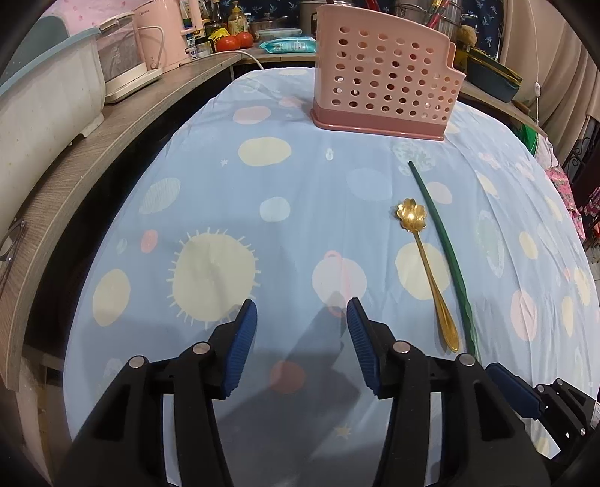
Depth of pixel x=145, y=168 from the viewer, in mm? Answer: Pixel x=145, y=168 sits 234 mm from the camera.
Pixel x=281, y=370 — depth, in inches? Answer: Relative to the camera, pixel x=281, y=370 sits at a depth of 4.4 in.
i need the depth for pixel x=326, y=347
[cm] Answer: Pixel x=326, y=347 sits 11.9 cm from the camera.
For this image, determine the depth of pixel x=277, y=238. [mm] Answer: Pixel x=277, y=238 lies at roughly 158 mm from the camera.
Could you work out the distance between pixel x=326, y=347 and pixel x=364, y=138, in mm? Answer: The segment joining pixel x=326, y=347 and pixel x=364, y=138 has a length of 214 mm.
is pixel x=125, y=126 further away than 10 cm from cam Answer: Yes
